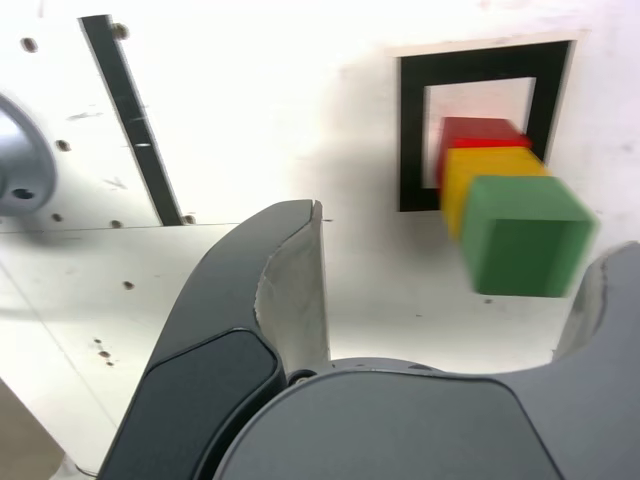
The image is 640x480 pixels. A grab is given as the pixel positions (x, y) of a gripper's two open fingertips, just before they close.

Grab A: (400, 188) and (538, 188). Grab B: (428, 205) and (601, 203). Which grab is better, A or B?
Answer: B

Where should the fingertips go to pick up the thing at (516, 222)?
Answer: [[424, 230], [601, 208]]

